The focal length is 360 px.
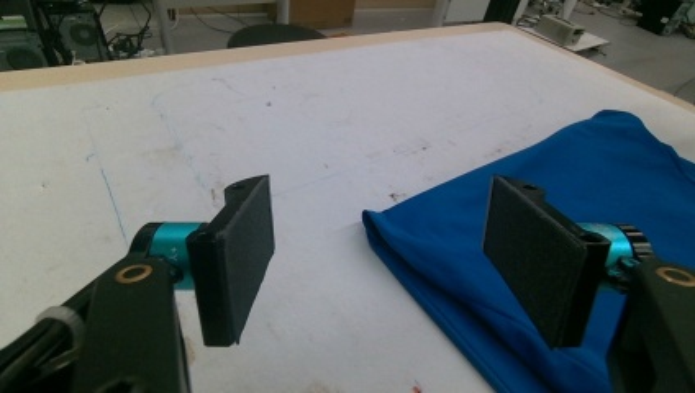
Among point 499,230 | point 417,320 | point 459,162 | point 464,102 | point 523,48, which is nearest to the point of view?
point 499,230

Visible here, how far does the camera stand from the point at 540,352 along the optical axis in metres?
0.18

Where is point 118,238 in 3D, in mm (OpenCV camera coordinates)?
(-134, 25, 207)

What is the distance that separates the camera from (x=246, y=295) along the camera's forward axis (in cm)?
8.5

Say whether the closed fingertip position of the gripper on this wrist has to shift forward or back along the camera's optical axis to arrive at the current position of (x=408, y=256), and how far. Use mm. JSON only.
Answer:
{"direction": "forward", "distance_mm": 96}

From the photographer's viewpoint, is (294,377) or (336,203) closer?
(294,377)

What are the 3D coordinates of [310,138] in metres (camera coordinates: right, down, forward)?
(-0.032, -0.050, 0.307)

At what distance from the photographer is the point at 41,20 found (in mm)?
1210

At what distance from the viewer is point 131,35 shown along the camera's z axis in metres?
1.69

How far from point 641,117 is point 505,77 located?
0.17m

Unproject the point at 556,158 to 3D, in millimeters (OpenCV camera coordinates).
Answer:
(196, -36, 332)

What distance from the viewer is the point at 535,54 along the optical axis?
556 millimetres

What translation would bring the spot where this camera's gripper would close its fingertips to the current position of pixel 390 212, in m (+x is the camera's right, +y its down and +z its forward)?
(0.020, 0.009, 0.133)

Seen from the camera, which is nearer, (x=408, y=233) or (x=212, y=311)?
(x=212, y=311)

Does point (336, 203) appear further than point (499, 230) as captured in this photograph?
Yes

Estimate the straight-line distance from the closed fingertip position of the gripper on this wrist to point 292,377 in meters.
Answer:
0.11

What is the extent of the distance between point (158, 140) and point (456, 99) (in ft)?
1.00

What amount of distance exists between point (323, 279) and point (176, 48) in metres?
1.98

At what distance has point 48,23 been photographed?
1.23m

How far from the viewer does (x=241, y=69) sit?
38.1cm

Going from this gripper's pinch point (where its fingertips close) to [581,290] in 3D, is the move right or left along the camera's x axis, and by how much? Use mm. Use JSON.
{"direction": "right", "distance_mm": 38}

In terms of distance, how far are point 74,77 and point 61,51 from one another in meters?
1.28

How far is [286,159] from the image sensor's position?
28.1cm

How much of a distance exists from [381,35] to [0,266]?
0.49m

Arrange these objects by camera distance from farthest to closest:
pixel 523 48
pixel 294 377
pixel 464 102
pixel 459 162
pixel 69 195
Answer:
1. pixel 523 48
2. pixel 464 102
3. pixel 459 162
4. pixel 69 195
5. pixel 294 377

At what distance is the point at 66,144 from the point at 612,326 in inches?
15.07

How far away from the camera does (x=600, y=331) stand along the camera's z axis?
205mm
